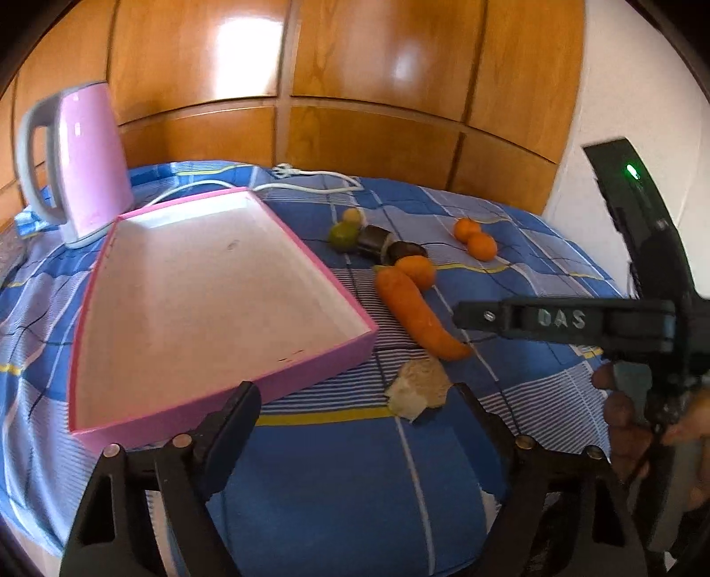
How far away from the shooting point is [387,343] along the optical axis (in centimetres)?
19.0

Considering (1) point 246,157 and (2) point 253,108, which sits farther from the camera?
(1) point 246,157

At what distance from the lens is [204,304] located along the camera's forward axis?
19.3 cm

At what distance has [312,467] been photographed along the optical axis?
0.119 m

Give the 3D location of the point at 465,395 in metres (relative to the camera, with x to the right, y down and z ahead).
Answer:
(0.043, 0.033, 0.094)

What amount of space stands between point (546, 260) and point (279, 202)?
1.457ft

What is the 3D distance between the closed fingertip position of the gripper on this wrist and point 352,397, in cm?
2.9

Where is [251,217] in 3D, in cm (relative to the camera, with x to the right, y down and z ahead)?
(-12.2, -11.1, 30.3)

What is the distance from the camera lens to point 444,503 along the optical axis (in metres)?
0.109

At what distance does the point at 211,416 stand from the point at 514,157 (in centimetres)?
77.7

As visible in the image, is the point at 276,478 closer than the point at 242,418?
No

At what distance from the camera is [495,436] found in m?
0.070

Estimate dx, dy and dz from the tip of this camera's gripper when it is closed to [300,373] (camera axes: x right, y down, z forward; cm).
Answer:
(-2.7, -0.1, 0.8)

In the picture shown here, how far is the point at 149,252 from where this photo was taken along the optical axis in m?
0.236

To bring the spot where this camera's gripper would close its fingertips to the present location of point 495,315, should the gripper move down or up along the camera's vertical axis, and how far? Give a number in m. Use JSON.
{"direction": "up", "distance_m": 0.031}

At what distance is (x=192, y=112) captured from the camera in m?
0.345

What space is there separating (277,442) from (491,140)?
70.5cm

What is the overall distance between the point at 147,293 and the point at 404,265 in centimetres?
23.2

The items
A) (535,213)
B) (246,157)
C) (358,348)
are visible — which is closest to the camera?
(358,348)

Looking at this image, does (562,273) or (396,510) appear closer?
(396,510)

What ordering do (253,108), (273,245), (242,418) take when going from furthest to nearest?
1. (253,108)
2. (273,245)
3. (242,418)

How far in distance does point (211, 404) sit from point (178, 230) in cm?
26.1

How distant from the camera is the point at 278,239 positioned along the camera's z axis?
25.9cm

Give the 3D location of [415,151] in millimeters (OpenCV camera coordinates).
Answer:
(137, -336, 502)

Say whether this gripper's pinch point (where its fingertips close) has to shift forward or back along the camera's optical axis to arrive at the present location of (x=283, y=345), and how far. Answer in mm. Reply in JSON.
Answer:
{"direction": "forward", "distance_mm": 44}

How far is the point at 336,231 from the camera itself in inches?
10.81

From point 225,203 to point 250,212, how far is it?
0.137ft
